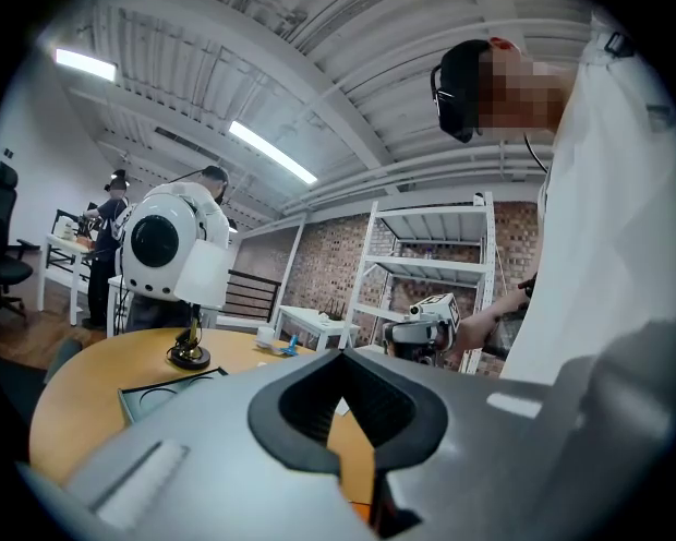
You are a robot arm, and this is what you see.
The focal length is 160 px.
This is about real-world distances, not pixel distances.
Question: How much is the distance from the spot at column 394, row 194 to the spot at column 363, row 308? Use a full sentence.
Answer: Measured point to point, the spot at column 394, row 194 and the spot at column 363, row 308 are 178 centimeters apart.

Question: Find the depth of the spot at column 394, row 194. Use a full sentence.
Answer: By my estimate, the spot at column 394, row 194 is 226 centimeters from the camera.

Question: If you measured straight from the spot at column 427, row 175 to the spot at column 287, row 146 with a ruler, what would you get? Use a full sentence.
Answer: The actual distance between the spot at column 427, row 175 and the spot at column 287, row 146 is close to 207 centimeters.

